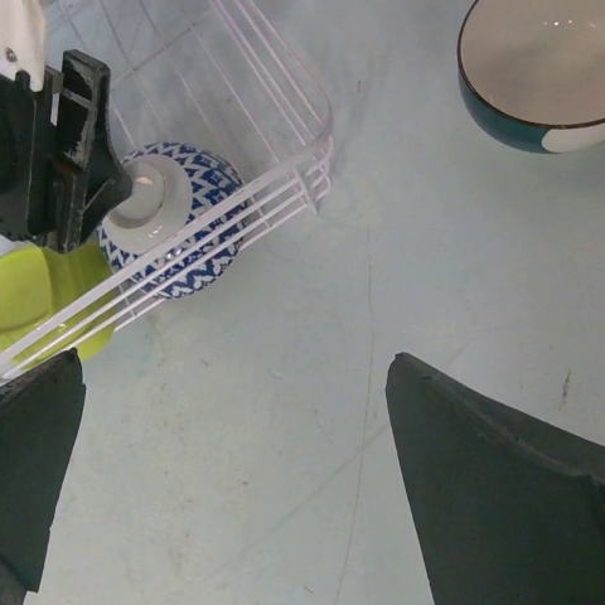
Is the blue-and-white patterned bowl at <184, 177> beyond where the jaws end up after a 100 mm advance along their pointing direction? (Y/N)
Y

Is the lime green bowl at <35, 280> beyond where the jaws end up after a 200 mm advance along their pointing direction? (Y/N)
N

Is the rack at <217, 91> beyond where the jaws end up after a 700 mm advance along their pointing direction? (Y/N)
N

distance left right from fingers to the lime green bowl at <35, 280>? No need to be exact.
left 0.14 m

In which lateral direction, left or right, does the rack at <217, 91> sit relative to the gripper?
left

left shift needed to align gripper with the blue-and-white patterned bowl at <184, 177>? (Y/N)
Y

